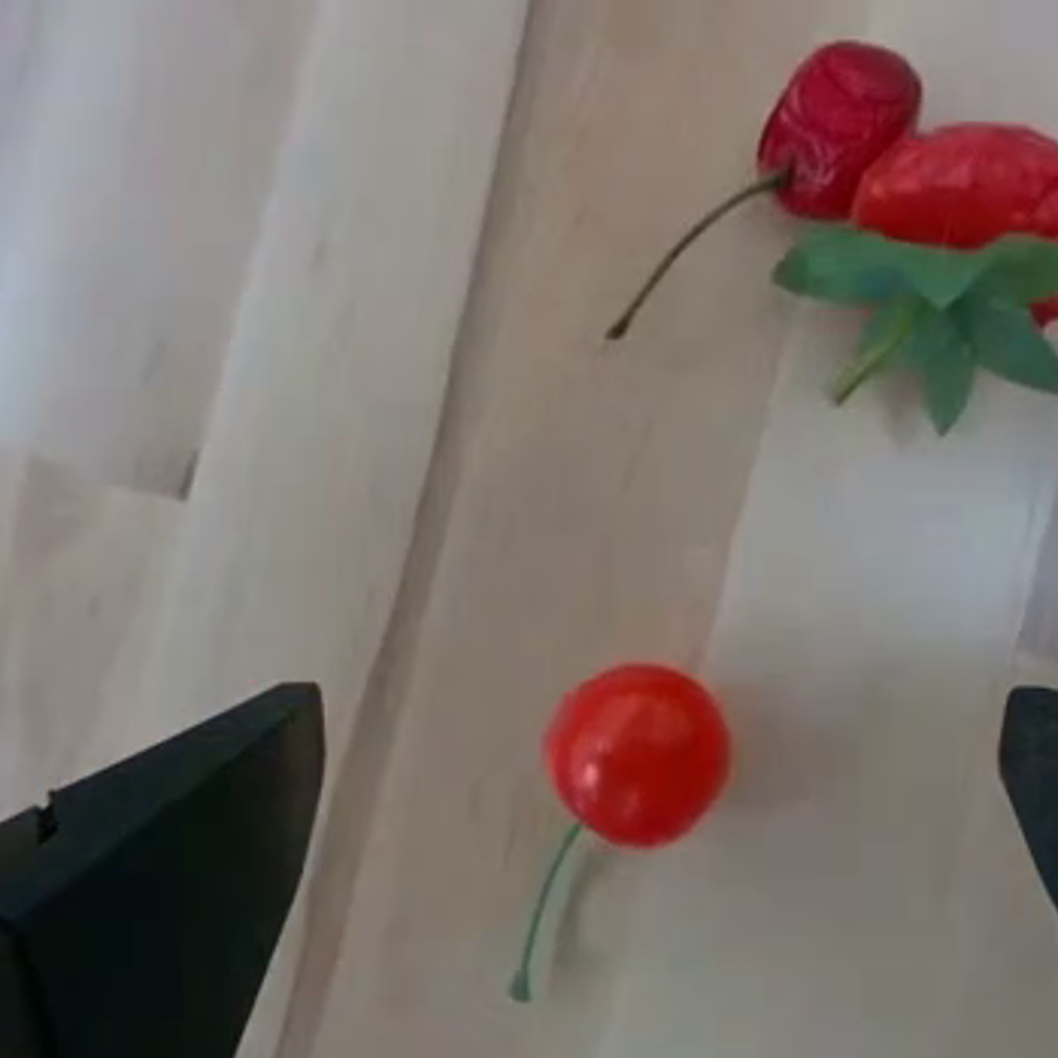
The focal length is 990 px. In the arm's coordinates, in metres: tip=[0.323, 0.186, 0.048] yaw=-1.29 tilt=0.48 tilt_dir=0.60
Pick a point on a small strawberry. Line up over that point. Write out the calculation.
Small strawberry: at (965, 259)
Going straight down, the gripper lands at: (682, 715)
Offset right in the image: about 0.036 m
Offset up in the image: about 0.055 m
Image right, in the arm's axes = (cos(yaw), sin(yaw)) = (cos(-1.29), sin(-1.29)) = (0.277, -0.961)
Image up, in the arm's axes = (-sin(yaw), cos(yaw)) = (0.961, 0.277)
Move = offset right * image right + offset up * image up = 0.036 * (0.277, -0.961) + 0.055 * (0.961, 0.277) = (0.063, -0.019) m
Target = tip + move = (0.323, 0.186) + (0.063, -0.019) = (0.386, 0.167) m
Length of the move = sqrt(0.063^2 + (-0.019)^2) = 0.066 m
Lined up to begin with (within 0.02 m)? 0.066 >= 0.02, so no
